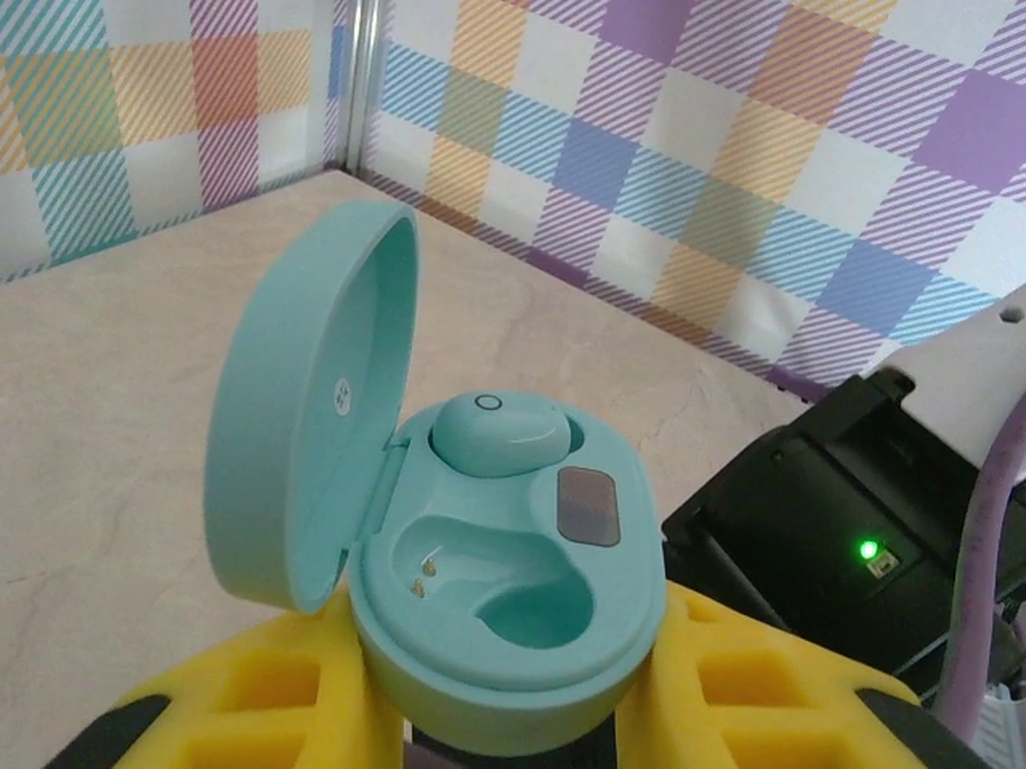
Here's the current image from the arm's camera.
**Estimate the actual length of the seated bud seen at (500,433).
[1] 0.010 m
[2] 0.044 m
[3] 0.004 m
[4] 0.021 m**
4

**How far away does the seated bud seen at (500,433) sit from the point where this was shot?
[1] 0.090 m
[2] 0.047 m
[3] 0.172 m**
1

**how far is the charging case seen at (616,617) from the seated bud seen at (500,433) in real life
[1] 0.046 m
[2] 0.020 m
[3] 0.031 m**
3

